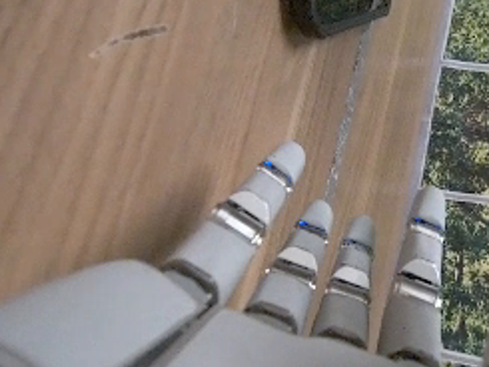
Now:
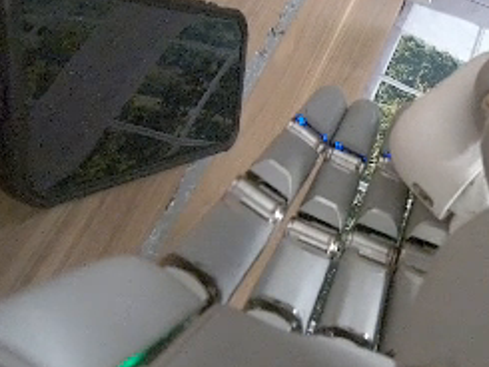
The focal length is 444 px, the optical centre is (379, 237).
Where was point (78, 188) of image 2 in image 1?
[330, 26]
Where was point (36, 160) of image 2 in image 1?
out of view
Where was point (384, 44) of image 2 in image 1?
out of view
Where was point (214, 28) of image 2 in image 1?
out of view
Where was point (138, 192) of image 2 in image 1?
[341, 50]
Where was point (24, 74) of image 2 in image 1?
out of view
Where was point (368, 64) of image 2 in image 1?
out of view
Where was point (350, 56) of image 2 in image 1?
out of view
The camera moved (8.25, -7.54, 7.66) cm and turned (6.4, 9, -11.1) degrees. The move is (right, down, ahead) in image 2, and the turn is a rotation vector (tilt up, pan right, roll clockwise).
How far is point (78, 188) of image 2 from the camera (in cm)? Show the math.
In image 1: (330, 26)
Lens distortion: small, but non-square pixels can throw off triangulation
Estimated depth: about 19.9 cm
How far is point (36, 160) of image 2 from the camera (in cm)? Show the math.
In image 1: out of view, so can't triangulate
Estimated depth: about 17.5 cm
